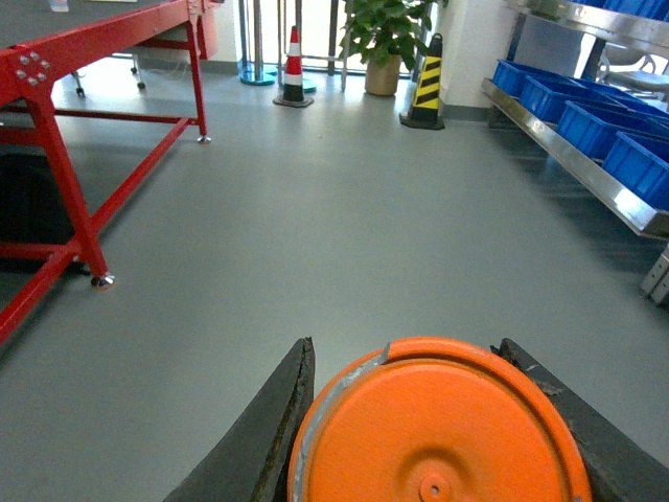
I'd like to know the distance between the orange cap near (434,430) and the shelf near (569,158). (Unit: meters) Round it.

2.4m

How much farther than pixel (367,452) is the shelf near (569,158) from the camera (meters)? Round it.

2.0m farther.

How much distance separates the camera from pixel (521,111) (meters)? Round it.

I'd estimate 2.6m.

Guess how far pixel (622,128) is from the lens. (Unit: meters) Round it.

It's about 2.0m away.

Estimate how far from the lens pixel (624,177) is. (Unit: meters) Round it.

The camera is 1.8m from pixel (624,177).

